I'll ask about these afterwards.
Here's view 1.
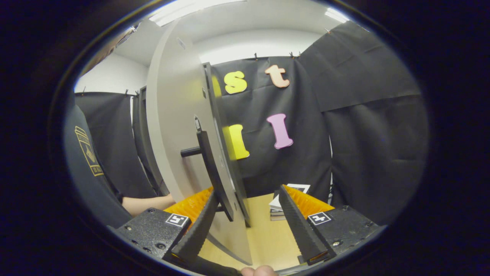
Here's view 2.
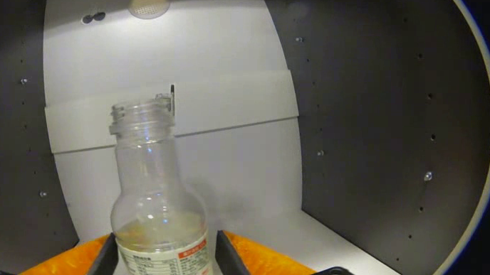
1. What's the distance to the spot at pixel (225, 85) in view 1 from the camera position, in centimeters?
94.1 cm.
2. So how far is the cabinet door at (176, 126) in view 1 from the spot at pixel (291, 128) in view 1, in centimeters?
86.0 cm.
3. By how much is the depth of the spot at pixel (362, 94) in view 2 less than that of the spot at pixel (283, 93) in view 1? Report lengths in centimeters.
73.4 cm.
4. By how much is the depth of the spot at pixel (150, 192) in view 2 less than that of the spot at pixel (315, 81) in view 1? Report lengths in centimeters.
74.6 cm.
